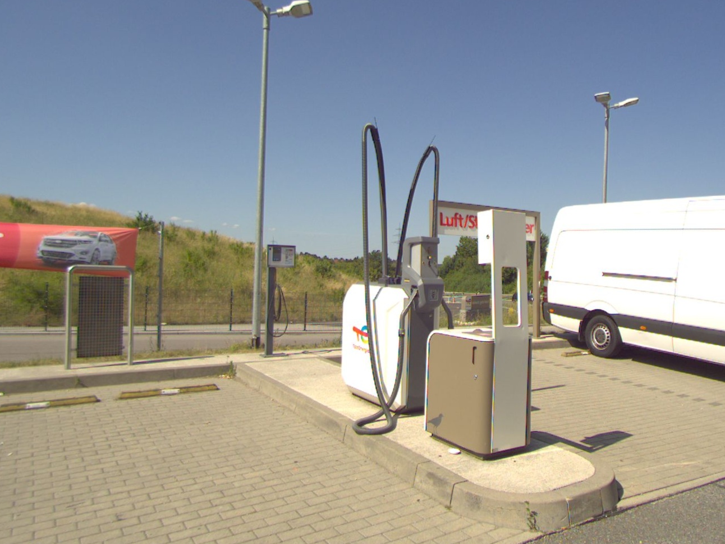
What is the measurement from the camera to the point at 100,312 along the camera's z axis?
6.84 m

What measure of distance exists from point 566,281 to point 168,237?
36543 mm

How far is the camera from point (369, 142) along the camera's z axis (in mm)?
5076

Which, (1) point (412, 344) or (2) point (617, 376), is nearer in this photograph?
(1) point (412, 344)

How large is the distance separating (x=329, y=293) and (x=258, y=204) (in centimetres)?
2944

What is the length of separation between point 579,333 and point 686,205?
2922 mm

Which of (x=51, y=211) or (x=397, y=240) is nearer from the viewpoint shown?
(x=397, y=240)

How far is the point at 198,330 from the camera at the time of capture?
17.1m

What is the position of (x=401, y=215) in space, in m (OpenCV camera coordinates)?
(0.38, -0.53, 5.31)

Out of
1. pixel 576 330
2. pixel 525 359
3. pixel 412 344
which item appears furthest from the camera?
pixel 576 330

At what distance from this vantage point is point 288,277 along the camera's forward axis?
120 feet

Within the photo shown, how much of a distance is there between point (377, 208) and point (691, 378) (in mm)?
5375

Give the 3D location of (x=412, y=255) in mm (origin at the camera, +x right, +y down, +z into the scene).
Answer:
(436, -138, 4752)

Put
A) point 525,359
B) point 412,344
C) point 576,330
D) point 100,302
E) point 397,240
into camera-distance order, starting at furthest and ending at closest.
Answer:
1. point 576,330
2. point 525,359
3. point 100,302
4. point 397,240
5. point 412,344

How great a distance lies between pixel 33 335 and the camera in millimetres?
14462

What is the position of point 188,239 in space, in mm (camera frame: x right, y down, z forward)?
(-12612, -2278, 41369)

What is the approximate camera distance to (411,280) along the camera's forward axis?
15.4ft

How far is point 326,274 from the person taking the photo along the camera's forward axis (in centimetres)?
4585

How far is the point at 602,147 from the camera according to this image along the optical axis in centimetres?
1239

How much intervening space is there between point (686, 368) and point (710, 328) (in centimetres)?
103

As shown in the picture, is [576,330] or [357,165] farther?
[576,330]

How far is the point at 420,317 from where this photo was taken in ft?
15.9

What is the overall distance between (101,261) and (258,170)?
8.39ft
